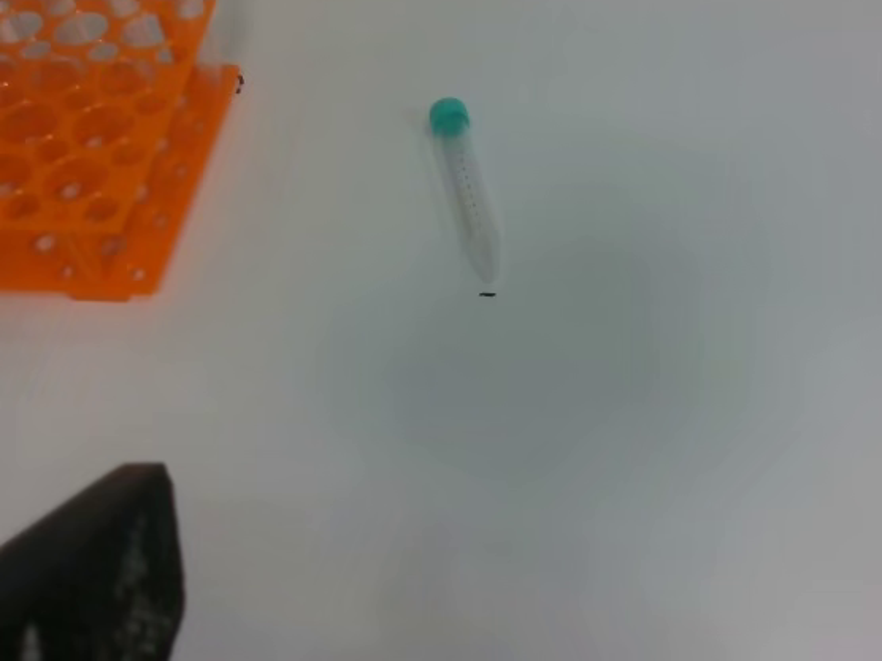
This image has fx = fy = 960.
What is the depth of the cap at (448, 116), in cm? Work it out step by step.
Actual size ~ 2.2 cm
Edge pixels: (448, 97), (448, 138)
Size in pixels = 138 - 97 = 41 px
Depth = focal length * actual size / size in pixels = 960 * 2.2 / 41 = 51.5 cm
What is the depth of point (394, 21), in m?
0.60
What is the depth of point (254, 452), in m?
0.41
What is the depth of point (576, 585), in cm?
36.3
